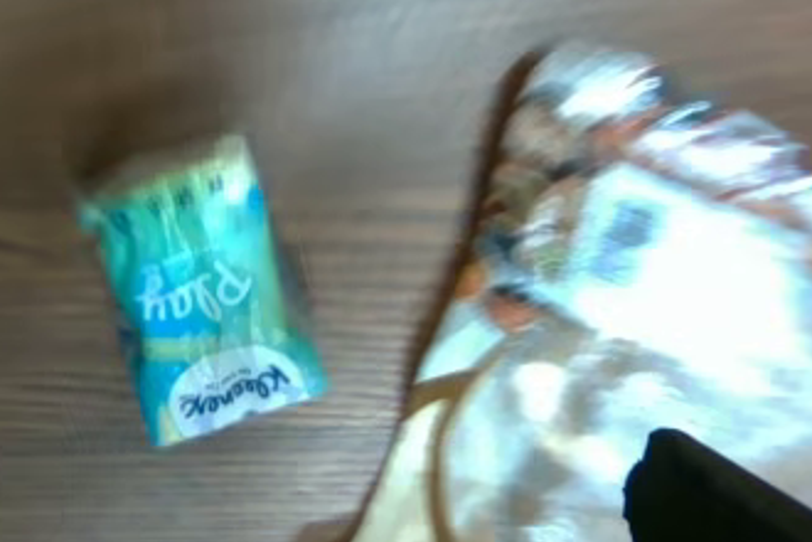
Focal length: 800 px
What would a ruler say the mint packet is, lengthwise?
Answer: 3.0 inches
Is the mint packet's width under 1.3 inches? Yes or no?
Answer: no
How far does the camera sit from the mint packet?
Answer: 7.7 inches
